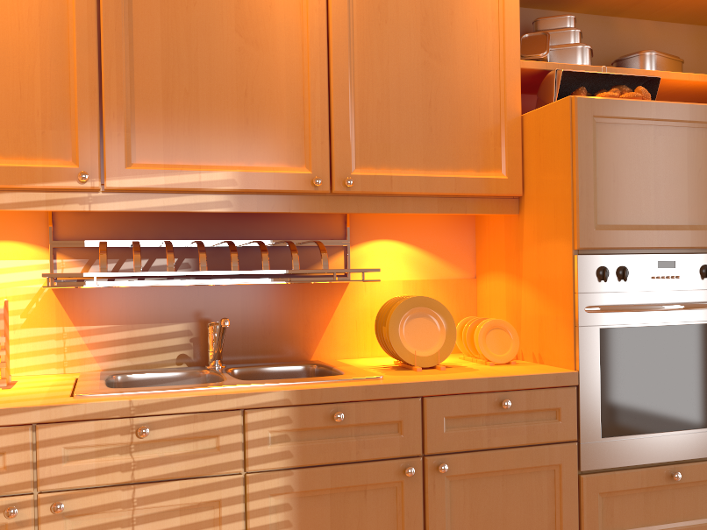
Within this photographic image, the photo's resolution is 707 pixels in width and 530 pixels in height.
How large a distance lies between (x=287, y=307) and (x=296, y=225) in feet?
0.85

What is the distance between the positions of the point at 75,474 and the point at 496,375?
104 centimetres

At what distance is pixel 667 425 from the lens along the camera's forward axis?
2.16 meters

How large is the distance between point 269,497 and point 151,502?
0.27 meters

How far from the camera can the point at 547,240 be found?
221 centimetres

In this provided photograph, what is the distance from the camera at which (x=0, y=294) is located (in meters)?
2.20

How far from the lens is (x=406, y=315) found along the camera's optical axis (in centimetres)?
220

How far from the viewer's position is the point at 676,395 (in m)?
2.17

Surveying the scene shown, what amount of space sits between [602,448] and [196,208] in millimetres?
1267

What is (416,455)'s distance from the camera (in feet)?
6.38

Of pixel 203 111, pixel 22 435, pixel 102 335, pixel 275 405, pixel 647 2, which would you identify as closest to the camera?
pixel 22 435

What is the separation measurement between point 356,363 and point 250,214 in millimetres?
567

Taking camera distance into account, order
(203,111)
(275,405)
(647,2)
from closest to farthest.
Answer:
(275,405)
(203,111)
(647,2)

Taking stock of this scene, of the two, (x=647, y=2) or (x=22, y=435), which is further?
(x=647, y=2)

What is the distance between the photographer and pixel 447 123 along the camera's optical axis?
227 cm

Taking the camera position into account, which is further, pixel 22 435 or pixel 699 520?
pixel 699 520

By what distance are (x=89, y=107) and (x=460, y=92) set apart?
3.38 ft

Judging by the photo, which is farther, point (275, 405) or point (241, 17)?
point (241, 17)

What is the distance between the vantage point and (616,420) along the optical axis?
6.92 ft

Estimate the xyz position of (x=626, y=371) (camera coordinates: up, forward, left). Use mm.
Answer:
(-292, 2122, -751)

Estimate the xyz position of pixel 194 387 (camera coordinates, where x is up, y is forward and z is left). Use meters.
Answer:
(-0.29, 1.83, 0.38)

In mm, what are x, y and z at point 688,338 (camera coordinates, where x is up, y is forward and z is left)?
(-209, 2186, -947)

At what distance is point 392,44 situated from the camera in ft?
7.30
